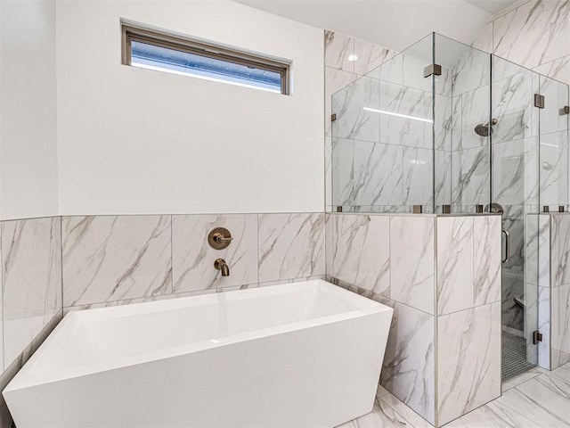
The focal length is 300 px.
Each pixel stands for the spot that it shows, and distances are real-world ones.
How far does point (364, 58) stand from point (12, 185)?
2.58 metres

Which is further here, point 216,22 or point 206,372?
point 216,22

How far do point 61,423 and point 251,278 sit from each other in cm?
130

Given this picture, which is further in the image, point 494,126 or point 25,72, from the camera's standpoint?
point 494,126

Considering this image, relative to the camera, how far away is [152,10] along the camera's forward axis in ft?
6.26

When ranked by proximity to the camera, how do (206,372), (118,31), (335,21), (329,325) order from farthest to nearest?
(335,21)
(118,31)
(329,325)
(206,372)

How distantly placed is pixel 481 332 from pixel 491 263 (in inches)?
15.5

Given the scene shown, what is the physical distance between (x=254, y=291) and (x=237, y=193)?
71cm

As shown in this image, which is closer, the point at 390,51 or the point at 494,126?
the point at 494,126

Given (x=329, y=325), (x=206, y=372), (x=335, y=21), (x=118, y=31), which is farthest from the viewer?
(x=335, y=21)

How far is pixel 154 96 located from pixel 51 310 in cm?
135

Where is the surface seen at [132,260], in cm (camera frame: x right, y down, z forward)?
(-96, 29, 188)

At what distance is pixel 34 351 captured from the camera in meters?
1.33

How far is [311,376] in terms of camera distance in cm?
146

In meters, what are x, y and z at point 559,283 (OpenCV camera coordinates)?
(1.97, 0.50, 2.14)

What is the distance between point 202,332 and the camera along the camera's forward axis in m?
1.94

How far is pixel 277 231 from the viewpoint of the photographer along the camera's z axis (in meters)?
2.30

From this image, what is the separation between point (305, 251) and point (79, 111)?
1.77m

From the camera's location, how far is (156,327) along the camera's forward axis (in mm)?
1825

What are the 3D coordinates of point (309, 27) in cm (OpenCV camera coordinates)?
(20, -150, 241)

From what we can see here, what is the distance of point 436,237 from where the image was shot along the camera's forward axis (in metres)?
1.54

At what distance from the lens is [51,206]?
159 centimetres

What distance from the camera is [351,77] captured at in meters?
2.53
